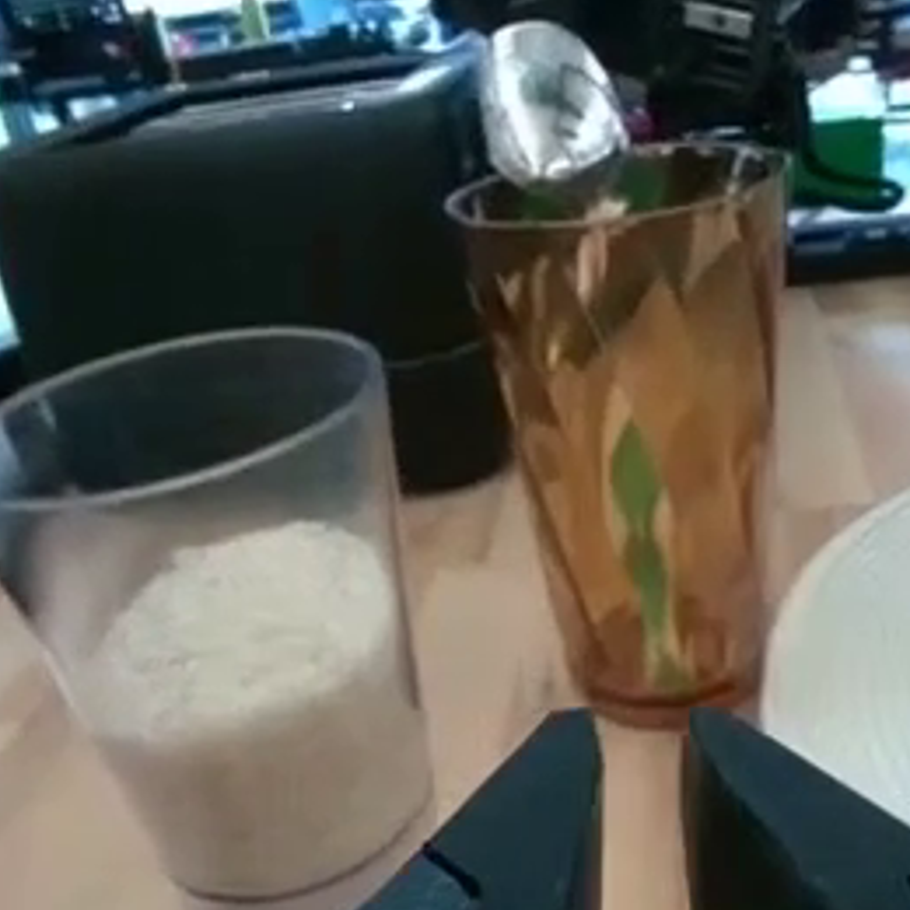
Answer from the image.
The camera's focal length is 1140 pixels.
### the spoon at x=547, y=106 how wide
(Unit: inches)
1.6 in.

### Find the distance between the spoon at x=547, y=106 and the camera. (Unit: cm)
32.5 cm.

